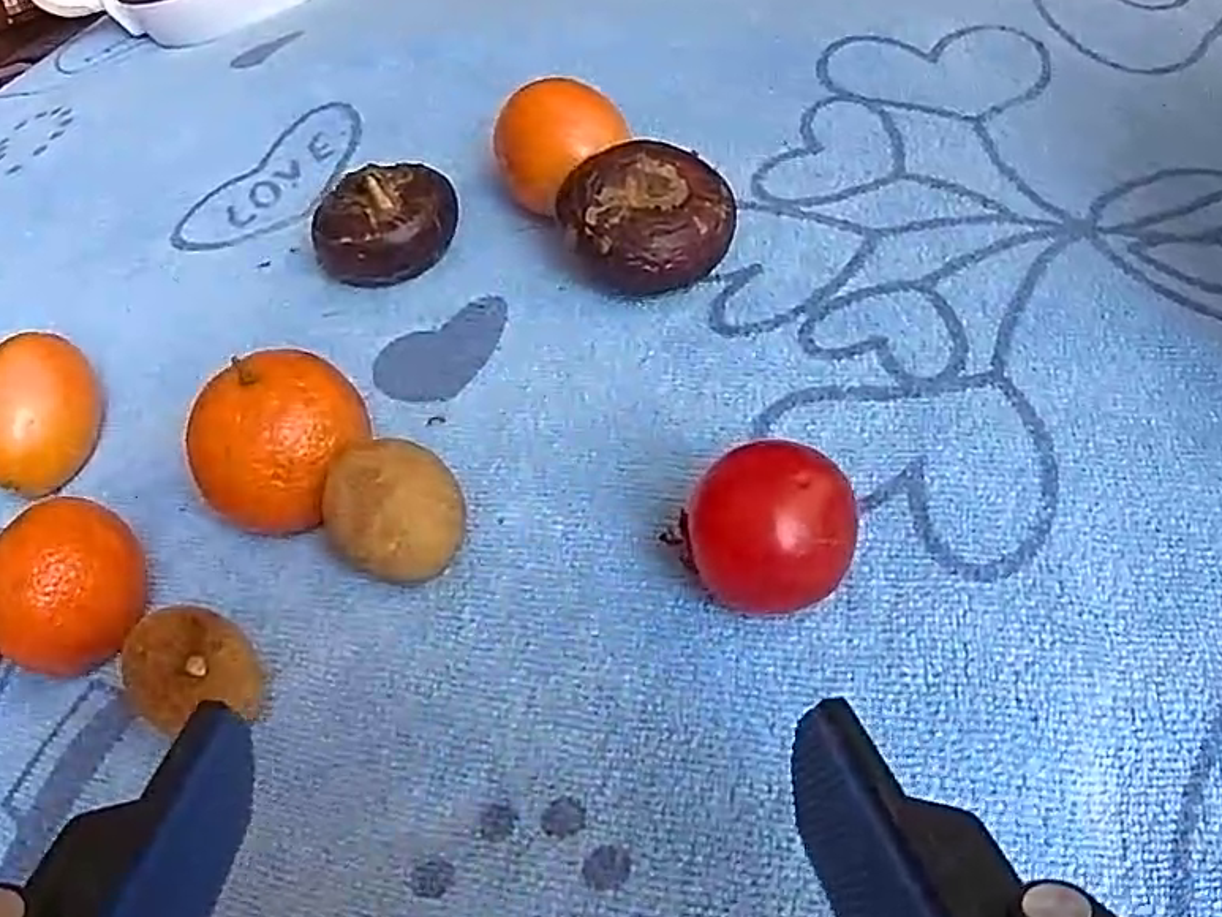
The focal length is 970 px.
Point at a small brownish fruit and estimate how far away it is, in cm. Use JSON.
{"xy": [388, 494], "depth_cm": 17.7}
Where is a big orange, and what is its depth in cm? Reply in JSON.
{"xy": [274, 415], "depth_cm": 18.8}
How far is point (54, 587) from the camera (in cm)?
17.7
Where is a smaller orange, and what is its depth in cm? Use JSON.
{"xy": [555, 122], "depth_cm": 23.7}
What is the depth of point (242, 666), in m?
0.170
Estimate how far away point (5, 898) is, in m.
0.074
